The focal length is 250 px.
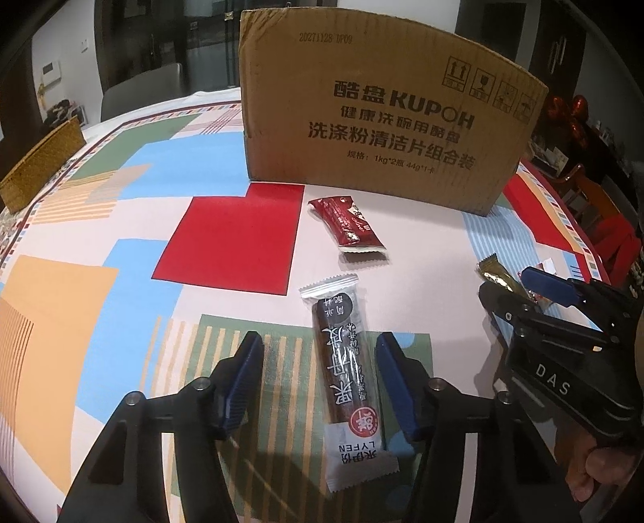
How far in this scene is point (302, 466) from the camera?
89mm

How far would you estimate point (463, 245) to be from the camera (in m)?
0.177

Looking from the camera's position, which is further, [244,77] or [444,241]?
[444,241]

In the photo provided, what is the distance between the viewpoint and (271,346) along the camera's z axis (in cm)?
12.3

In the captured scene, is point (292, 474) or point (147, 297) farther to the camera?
point (147, 297)

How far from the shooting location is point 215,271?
148 mm

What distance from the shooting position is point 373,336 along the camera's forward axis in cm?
13.0

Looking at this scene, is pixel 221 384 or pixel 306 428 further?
pixel 306 428

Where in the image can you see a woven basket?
[38, 169]

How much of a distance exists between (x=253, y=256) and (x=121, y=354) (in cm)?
10.9

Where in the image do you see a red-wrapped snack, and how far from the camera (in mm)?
(348, 222), 156 mm

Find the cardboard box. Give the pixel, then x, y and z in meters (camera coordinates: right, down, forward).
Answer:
(382, 116), at (0.044, -0.108, 0.142)

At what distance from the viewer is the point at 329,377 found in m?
0.104

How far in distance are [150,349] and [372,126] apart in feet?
0.665

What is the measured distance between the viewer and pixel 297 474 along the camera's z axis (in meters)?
0.086

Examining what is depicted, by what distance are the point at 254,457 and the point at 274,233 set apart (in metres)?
0.139

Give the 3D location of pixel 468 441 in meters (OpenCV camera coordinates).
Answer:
(0.082, 0.092, 0.094)

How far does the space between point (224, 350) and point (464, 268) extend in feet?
0.557

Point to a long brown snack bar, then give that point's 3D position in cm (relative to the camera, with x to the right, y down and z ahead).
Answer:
[348, 375], at (1.3, 4.4, 10.2)

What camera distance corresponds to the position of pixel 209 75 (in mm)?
1024

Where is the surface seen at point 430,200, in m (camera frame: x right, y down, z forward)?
(0.099, -0.064, 0.198)
